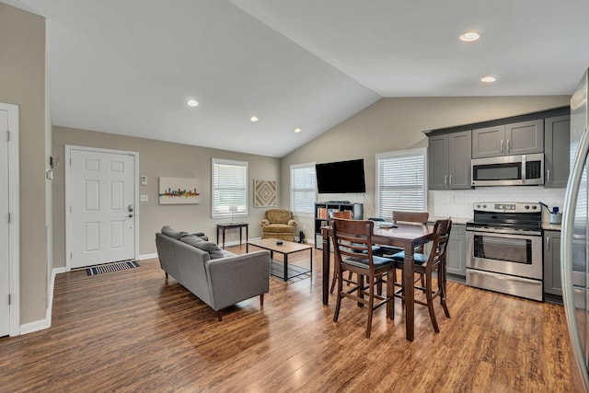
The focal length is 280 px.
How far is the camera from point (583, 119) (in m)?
1.57

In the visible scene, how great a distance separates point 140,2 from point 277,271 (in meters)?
3.74

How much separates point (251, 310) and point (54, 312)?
6.99ft

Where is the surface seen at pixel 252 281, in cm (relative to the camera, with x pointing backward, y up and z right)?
(-304, -93, -46)

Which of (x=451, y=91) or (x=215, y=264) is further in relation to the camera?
(x=451, y=91)

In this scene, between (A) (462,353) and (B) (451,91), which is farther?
(B) (451,91)

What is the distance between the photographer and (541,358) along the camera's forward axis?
217 centimetres

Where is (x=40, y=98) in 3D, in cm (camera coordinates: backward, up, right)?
(-261, 93, -241)

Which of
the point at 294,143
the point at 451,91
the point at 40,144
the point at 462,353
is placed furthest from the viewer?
the point at 294,143

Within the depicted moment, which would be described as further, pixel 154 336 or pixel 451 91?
pixel 451 91

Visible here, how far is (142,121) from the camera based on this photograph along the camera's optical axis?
15.6 ft

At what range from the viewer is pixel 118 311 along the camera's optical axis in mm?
3029

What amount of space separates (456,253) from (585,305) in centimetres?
297

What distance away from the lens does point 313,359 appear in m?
2.16

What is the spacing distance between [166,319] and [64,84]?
330 centimetres

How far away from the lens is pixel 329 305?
3166mm

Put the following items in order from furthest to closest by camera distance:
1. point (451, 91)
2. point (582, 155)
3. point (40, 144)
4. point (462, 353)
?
point (451, 91)
point (40, 144)
point (462, 353)
point (582, 155)

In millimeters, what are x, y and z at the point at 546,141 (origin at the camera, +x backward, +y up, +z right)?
(-3408, 683, 3112)

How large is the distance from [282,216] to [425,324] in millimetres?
4748

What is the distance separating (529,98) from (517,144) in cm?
75

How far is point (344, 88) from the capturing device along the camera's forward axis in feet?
15.7

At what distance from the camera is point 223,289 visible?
9.17 feet

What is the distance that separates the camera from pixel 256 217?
7180mm
